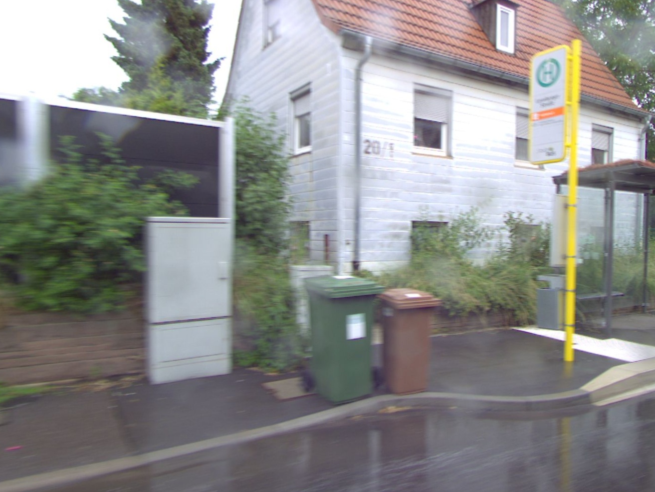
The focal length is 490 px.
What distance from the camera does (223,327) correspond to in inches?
203

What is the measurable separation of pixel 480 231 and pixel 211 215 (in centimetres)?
682

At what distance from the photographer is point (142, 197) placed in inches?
199

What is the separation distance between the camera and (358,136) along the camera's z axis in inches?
344

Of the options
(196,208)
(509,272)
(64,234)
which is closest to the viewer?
(64,234)

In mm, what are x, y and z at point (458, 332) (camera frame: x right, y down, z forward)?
(1953, 1234, 7138)

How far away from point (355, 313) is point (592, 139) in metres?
11.1

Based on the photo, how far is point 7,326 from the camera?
4.55m

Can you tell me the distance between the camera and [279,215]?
695 centimetres

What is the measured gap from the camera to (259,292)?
18.7 ft

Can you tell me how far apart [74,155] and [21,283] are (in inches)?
49.0

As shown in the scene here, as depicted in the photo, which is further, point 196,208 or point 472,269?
point 472,269

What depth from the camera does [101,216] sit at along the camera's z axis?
4592mm

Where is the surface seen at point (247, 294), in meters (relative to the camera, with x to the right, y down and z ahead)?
(-0.87, 0.51, 5.46)

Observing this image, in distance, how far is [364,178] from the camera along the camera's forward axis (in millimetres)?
8820

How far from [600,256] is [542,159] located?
3988 millimetres

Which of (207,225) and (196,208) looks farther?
(196,208)

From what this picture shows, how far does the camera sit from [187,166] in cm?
550

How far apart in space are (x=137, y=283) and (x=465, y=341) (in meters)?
4.57

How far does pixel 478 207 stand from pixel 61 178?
794cm

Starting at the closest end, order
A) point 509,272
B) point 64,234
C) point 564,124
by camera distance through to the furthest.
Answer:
point 64,234 < point 564,124 < point 509,272

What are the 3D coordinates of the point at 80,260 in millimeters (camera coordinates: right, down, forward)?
(-2230, 133, 4659)
